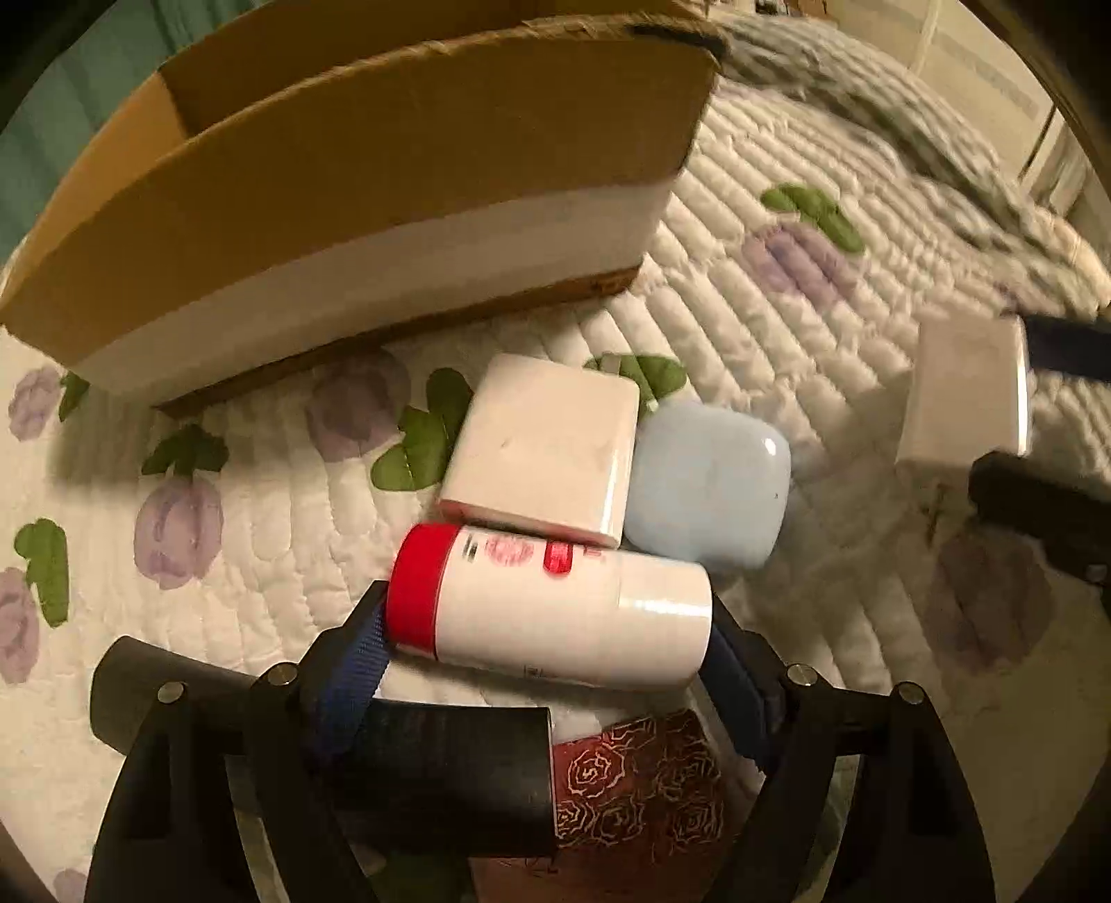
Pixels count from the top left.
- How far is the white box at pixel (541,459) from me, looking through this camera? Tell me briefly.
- Maybe 11.1 cm.
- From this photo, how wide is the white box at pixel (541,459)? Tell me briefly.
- 4.6 cm, roughly.
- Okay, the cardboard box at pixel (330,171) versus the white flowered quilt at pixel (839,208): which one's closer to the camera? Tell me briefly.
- The cardboard box is closer.
